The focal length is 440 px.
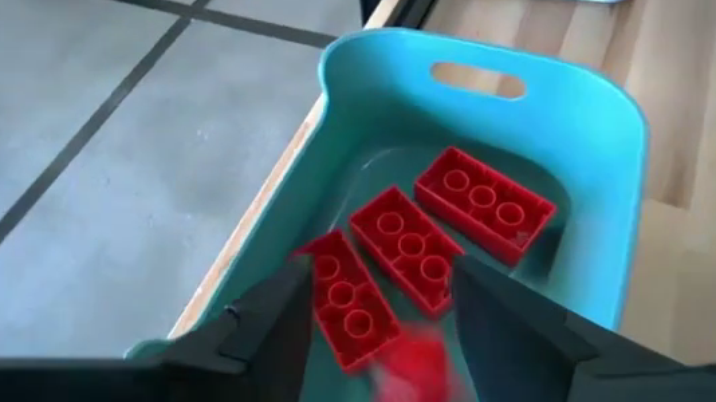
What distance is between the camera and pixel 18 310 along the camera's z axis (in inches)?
45.96

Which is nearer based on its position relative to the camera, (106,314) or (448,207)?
(448,207)

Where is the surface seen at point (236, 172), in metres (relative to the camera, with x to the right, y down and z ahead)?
(-0.366, -0.087, 1.303)

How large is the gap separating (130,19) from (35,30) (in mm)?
457

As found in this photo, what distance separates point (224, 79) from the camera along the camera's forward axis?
152.1 centimetres

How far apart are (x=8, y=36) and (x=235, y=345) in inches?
96.27

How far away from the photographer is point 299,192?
0.728 feet

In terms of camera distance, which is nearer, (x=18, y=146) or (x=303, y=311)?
(x=303, y=311)

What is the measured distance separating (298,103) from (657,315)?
1.31m

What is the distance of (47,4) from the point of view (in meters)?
1.93

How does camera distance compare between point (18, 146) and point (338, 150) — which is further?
point (18, 146)

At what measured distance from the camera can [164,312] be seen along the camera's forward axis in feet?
3.62

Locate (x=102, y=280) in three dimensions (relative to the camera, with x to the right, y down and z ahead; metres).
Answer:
(-0.704, 0.220, 1.175)

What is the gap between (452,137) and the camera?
0.25 meters

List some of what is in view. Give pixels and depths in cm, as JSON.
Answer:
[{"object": "blurred red block", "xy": [408, 378], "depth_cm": 19.1}]

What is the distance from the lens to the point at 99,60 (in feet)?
5.48

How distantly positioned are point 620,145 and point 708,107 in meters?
0.13

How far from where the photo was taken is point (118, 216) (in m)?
1.28
